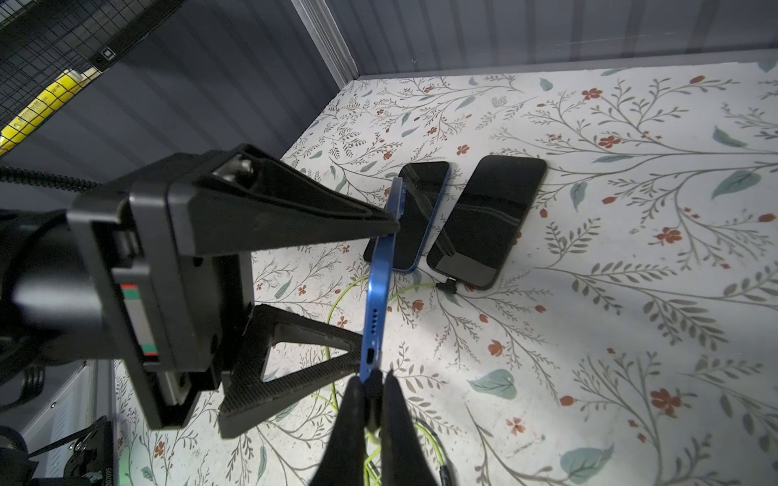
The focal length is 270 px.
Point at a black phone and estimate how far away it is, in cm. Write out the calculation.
Position in the image: (471, 248)
Endpoints: (455, 279), (515, 157)
Span in pixels = √((515 - 455)² + (279 - 157)²) = 136 px
Physical span ≈ 14.7 cm
Distance from the camera = focal length × physical span / span in pixels = 270 × 14.7 / 136 = 29.2 cm
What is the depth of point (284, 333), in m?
0.164
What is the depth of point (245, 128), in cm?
58.7
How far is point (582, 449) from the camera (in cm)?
16.8
